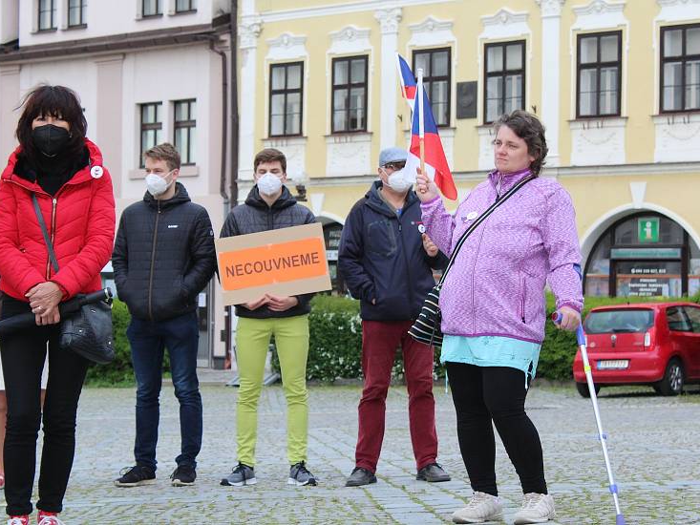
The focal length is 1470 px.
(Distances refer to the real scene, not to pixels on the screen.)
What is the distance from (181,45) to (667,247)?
13.2 metres

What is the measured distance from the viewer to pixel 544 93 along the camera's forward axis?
30.2 meters

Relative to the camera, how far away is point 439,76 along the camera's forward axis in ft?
104

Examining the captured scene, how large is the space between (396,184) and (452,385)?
7.40ft

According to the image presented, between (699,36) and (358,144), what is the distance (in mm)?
8085

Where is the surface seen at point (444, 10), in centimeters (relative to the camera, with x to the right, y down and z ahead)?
(205, -545, 3183)

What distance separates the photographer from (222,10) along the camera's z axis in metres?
35.1

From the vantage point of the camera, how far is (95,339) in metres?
6.51

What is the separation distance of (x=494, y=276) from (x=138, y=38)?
3013 cm

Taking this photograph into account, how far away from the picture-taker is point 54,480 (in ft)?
21.9

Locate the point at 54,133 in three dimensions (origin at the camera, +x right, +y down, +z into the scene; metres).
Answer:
(-1.32, -0.58, 6.57)

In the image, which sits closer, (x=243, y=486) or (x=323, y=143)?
(x=243, y=486)

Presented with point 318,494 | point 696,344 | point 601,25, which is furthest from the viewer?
point 601,25

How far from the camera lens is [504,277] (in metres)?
6.87

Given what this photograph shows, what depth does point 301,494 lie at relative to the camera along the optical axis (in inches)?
323

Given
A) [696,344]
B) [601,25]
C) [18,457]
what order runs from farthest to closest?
1. [601,25]
2. [696,344]
3. [18,457]

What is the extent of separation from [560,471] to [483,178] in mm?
22322

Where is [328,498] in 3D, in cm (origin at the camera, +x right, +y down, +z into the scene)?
(-12, 128, 798)

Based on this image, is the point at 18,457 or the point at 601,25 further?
the point at 601,25

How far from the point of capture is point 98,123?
36899 mm

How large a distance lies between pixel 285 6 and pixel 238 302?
25663 mm

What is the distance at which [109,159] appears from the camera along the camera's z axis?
36870mm

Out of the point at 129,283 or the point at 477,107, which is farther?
the point at 477,107
